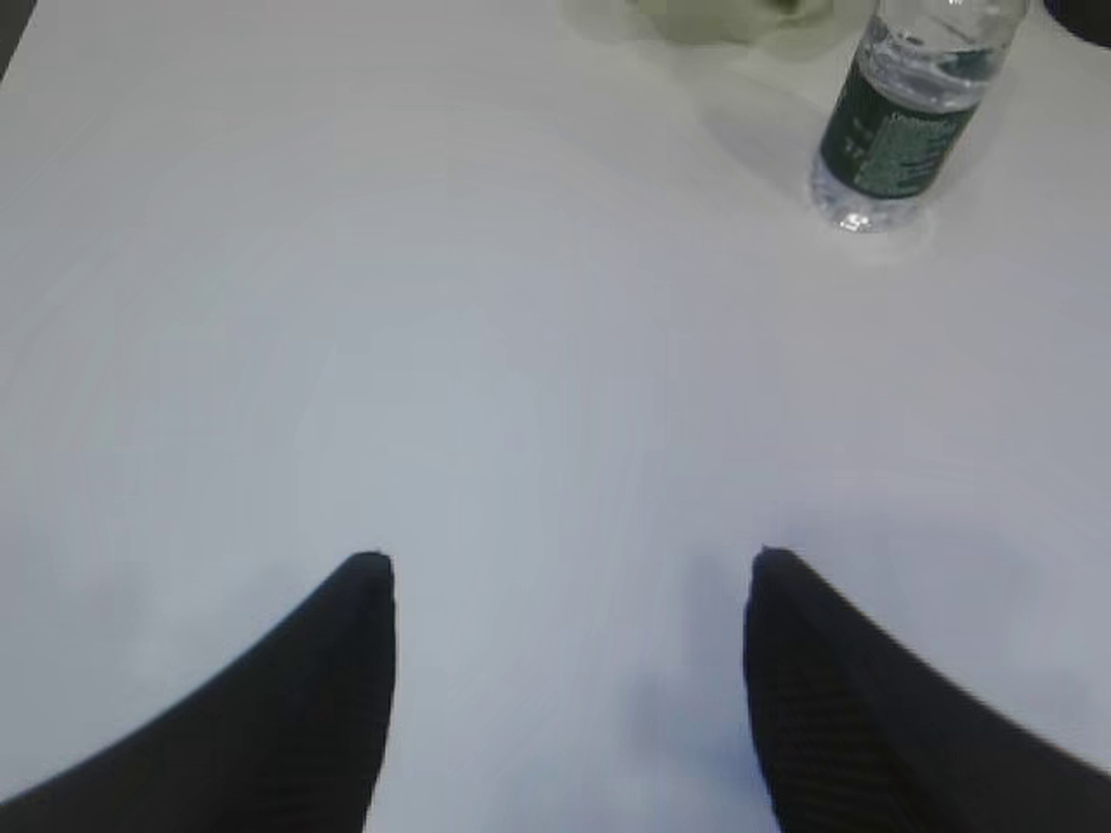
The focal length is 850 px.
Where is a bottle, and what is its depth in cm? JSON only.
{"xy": [927, 61], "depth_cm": 35.6}
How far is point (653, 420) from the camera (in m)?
0.385
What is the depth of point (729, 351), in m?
0.404
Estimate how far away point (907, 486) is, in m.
0.373
